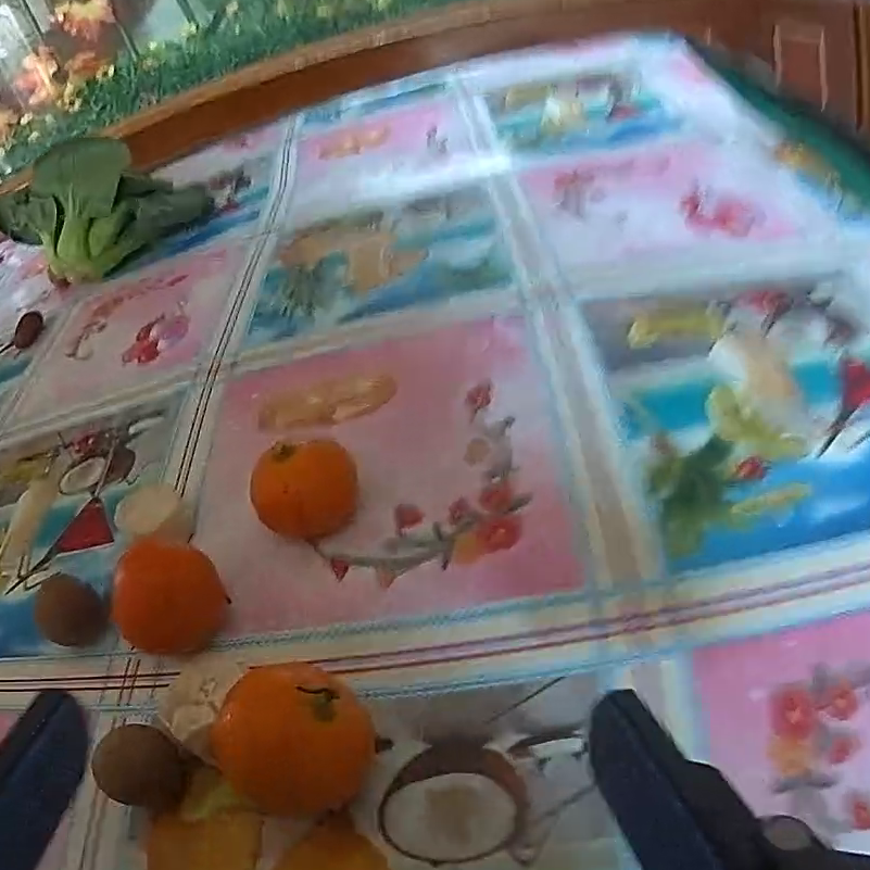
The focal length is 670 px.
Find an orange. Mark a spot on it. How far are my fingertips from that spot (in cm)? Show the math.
Where the fingertips would meet: at (344, 692), depth ≈ 12.9 cm
Orange: at (293, 741), depth ≈ 13.2 cm
Ahead = object depth - fingertip depth = 13.2 - 12.9 = 0.3 cm
Right of the fingertips ≈ -1.0 cm
Down from the fingertips ≈ 1.2 cm
Straight-line distance = √(ahead² + right² + down²) = √(0.3² + (-1.0)² + 1.2²) = 1.6 cm
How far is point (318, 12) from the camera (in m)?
1.005
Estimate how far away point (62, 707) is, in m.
0.097
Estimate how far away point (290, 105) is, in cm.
107.8
